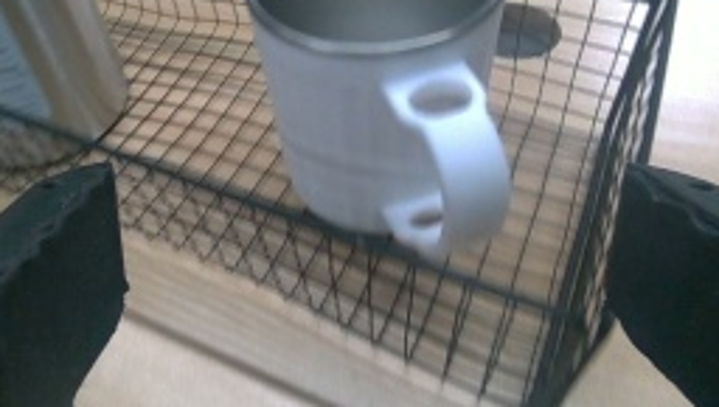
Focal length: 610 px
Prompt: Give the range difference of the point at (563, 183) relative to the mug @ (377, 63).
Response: 0.094 m

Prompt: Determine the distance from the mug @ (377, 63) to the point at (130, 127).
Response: 0.177 m

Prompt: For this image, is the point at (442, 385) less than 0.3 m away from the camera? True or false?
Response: True

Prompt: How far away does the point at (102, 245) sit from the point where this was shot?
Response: 0.086 m

